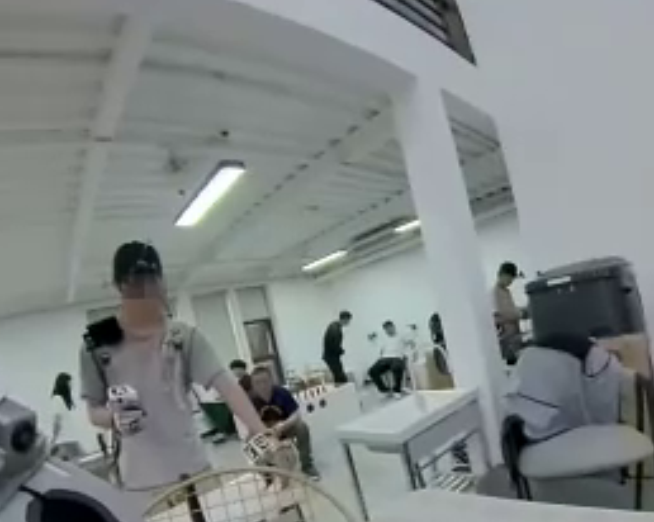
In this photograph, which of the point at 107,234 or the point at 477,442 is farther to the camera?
the point at 107,234

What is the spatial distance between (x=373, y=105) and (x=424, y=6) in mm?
1026

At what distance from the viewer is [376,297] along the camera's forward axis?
222.56 inches

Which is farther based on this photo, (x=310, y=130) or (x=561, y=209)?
(x=310, y=130)

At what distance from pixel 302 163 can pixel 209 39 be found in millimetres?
1749

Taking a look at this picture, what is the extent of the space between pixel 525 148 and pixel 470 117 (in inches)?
18.49

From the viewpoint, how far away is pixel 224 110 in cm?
263.4

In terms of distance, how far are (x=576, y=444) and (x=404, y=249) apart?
443.6cm

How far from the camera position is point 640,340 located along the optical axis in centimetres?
128.2

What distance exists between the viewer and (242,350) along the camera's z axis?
5.538 m

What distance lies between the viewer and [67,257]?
418.9 cm

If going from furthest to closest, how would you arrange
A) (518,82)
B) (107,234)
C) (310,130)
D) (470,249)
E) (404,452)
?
(107,234) → (310,130) → (518,82) → (470,249) → (404,452)

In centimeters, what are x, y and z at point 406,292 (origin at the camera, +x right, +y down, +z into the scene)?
(110.6, 42.2, 528.9)

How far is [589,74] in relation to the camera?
2186 mm

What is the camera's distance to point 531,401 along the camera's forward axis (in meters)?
1.167

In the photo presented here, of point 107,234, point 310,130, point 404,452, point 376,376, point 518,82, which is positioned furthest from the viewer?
point 376,376

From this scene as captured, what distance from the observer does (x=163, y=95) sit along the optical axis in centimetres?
233.4

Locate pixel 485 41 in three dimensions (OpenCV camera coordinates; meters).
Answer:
(1.151, -1.790, 2.793)

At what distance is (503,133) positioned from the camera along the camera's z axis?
269.8 centimetres

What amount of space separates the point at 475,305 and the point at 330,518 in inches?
63.90

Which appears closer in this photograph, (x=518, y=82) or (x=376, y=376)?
(x=518, y=82)

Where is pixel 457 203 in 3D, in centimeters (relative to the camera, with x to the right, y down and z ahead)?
(73.0, -34.7, 214.2)

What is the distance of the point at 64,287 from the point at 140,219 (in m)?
2.126
